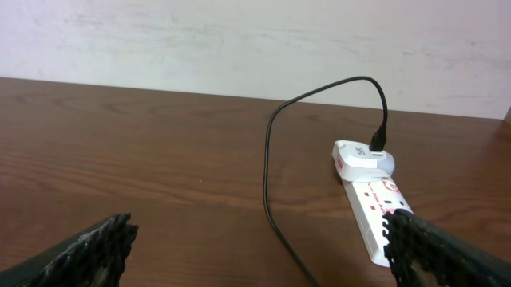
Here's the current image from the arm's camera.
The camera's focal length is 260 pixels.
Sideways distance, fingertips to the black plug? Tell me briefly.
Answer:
Something like 16.3 cm right.
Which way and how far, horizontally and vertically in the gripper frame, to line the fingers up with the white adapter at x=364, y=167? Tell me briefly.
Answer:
Shift 13.8 cm right and 9.1 cm down.
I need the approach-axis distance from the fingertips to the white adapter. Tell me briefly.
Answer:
About 21.0 cm along the axis.
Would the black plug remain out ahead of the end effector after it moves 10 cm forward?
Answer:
yes
